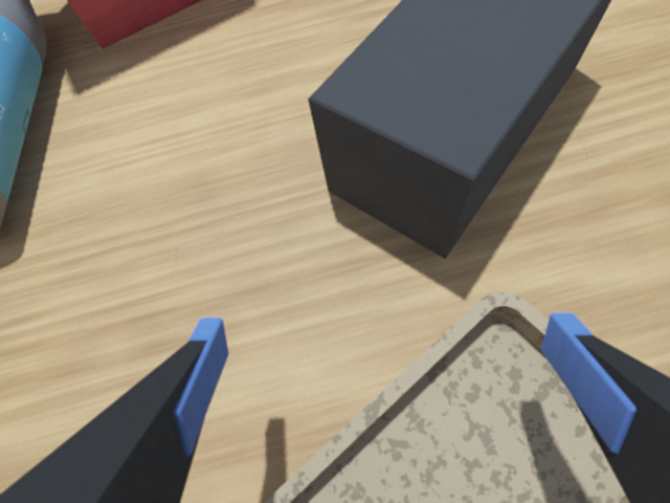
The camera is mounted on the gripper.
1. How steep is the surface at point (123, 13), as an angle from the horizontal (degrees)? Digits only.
90
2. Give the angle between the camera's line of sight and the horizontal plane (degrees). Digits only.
64
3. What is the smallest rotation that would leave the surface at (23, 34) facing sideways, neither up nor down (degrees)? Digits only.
4
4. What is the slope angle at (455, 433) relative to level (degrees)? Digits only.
0
